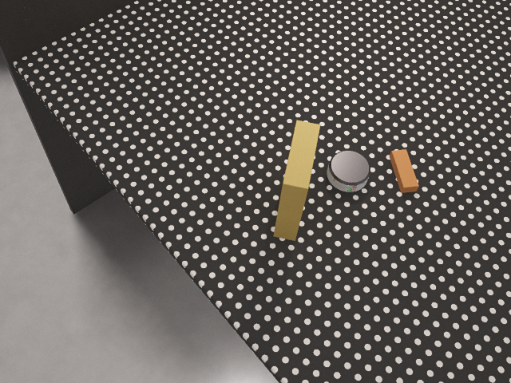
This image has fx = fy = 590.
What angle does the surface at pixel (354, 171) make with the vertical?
90 deg
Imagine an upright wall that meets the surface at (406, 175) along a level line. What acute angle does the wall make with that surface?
90 deg
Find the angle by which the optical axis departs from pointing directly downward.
31 deg
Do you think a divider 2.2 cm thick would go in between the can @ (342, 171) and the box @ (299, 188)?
Yep
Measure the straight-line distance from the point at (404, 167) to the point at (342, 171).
13.4 cm
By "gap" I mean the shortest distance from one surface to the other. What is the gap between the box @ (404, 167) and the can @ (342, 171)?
5.9 cm
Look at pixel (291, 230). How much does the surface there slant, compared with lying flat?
90 deg
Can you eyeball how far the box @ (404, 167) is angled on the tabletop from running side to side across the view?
81 deg
